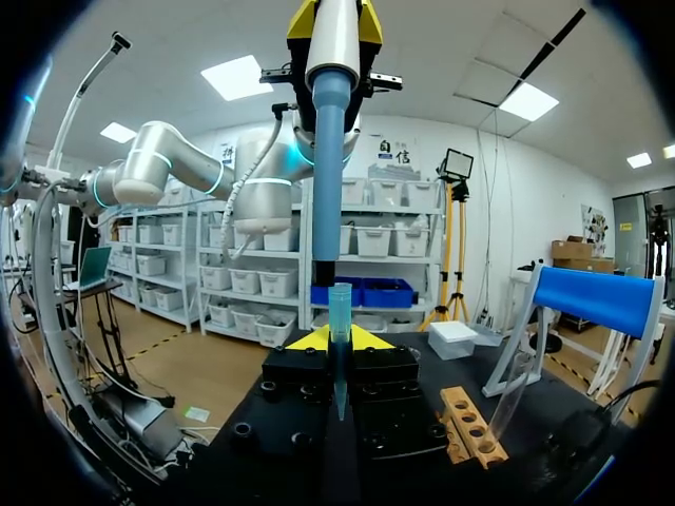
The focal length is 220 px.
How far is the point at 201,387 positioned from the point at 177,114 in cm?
309.1

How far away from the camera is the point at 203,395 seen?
103.4 cm

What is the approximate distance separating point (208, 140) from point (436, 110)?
308.0 cm

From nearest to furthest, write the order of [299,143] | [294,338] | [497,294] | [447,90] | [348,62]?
[348,62] → [299,143] → [294,338] → [447,90] → [497,294]

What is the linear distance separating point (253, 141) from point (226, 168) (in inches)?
11.69

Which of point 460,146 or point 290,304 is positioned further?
point 460,146

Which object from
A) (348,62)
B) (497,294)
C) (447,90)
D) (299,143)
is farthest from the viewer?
(497,294)

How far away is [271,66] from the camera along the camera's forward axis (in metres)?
1.496

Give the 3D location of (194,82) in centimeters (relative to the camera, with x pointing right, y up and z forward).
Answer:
(-154.3, 170.7, 145.6)

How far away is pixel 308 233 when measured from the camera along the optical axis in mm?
1863

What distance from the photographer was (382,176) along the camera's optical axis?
2327mm

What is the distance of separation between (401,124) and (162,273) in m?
3.698

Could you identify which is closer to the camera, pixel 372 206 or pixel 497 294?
pixel 372 206

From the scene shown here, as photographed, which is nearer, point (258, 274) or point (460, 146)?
point (258, 274)

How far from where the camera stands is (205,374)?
50.53 inches

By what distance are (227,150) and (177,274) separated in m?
1.860

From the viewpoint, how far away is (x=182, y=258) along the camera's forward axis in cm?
191.8

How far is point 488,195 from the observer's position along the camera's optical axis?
225.0 cm

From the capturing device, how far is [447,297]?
2210 mm

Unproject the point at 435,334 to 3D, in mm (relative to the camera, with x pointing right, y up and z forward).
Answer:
(263, -251, 554)

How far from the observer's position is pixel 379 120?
92.78 inches

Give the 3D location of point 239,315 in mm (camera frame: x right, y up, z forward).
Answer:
(-974, -668, 1894)

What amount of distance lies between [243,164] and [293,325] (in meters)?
1.841
